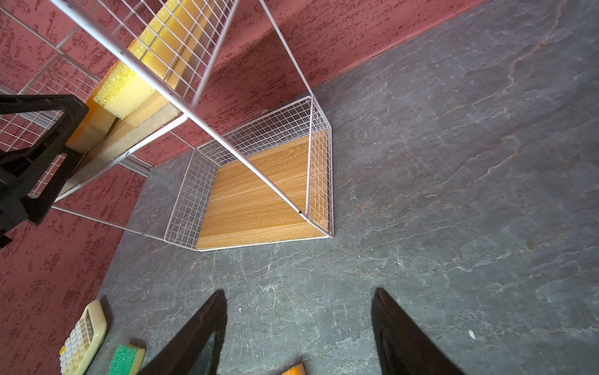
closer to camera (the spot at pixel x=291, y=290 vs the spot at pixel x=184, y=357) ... spot at pixel x=184, y=357
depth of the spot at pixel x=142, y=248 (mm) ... 570
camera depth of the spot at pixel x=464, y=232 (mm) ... 232
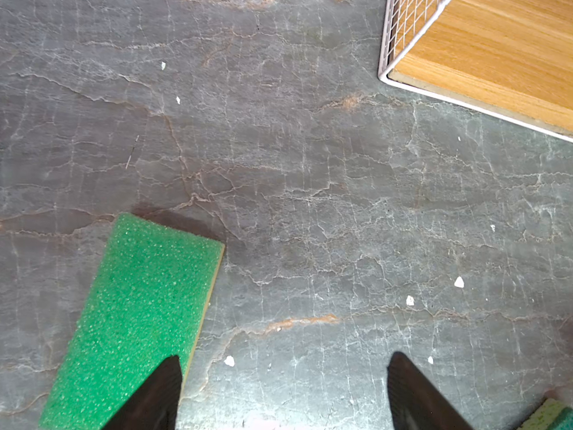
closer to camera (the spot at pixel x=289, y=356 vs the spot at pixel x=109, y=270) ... spot at pixel x=109, y=270
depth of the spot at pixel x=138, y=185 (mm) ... 211
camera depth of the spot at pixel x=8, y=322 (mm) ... 184
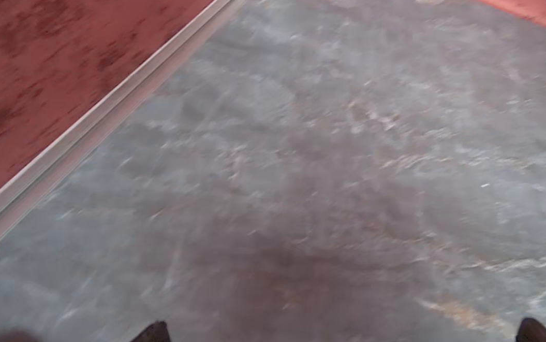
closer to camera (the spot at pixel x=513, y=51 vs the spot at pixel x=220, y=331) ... spot at pixel x=220, y=331
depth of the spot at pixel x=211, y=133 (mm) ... 243
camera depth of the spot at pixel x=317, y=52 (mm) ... 285
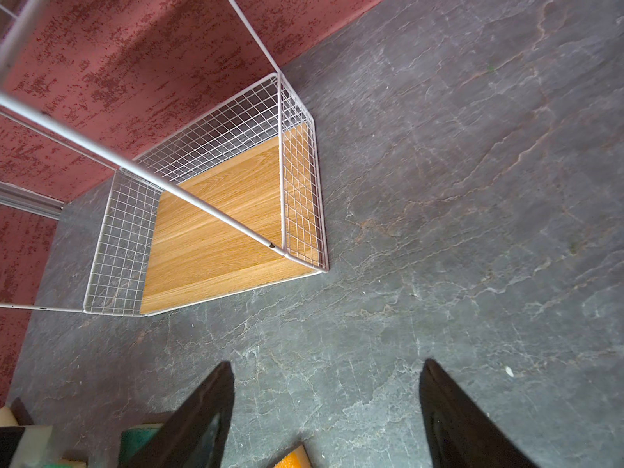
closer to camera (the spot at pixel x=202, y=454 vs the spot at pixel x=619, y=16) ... spot at pixel x=202, y=454
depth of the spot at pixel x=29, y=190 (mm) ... 673
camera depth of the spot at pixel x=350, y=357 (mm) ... 246
